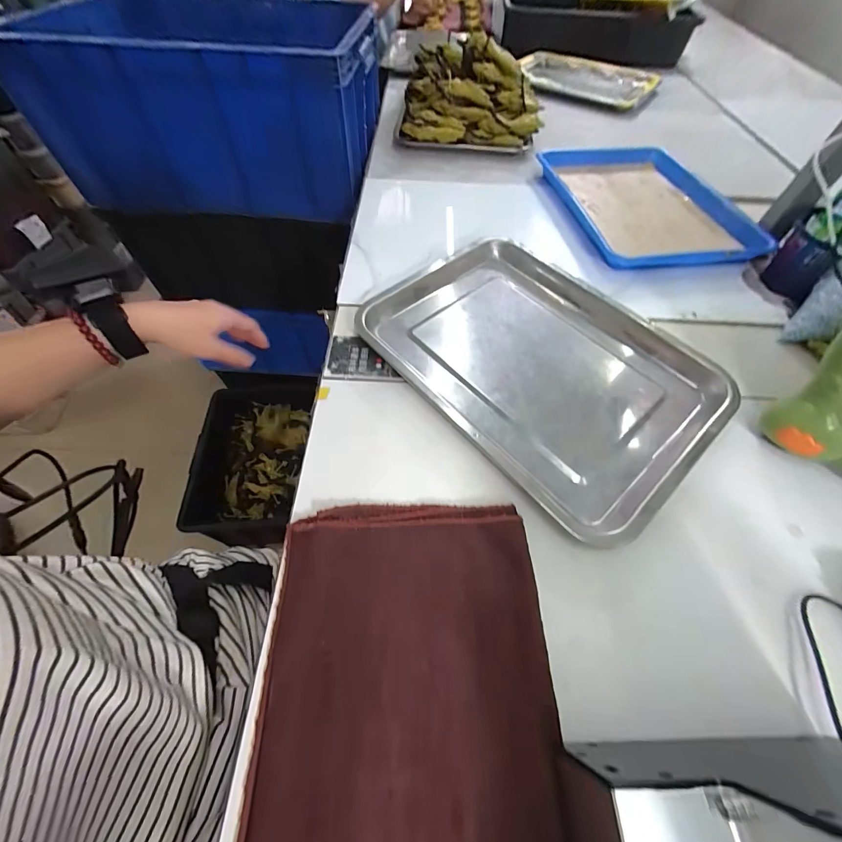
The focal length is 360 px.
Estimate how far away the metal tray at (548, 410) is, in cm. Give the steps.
Edge pixels: (384, 290), (644, 529)
True size ~ 39.0 cm
Size in the image = sqrt((644 - 384)**2 + (529 - 290)**2) = 353 px
Distance from the camera = focal length * true size / size in the image = 360 * 39.0 / 353 = 39.8 cm
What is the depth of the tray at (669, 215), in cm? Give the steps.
Edge pixels: (536, 156), (774, 248)
True size ~ 41.4 cm
Size in the image = sqrt((774 - 536)**2 + (248 - 156)**2) = 255 px
Distance from the camera = focal length * true size / size in the image = 360 * 41.4 / 255 = 58.4 cm
